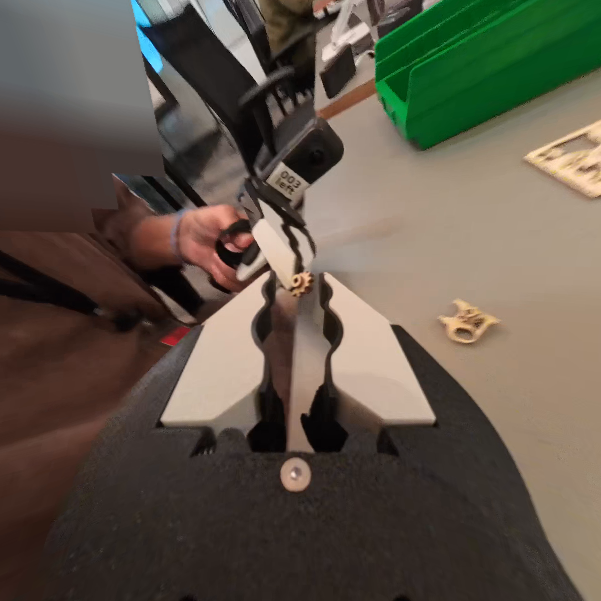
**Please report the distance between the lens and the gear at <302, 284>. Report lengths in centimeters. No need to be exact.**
Approximately 17 centimeters.

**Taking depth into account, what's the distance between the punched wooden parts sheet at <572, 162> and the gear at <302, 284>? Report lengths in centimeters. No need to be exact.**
Approximately 29 centimeters.

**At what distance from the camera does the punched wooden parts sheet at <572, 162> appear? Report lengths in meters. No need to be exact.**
Approximately 0.24 meters.

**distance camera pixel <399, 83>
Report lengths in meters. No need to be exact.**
Approximately 0.44 meters.

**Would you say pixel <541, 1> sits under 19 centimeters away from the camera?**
Nope.

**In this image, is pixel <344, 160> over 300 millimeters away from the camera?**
Yep.

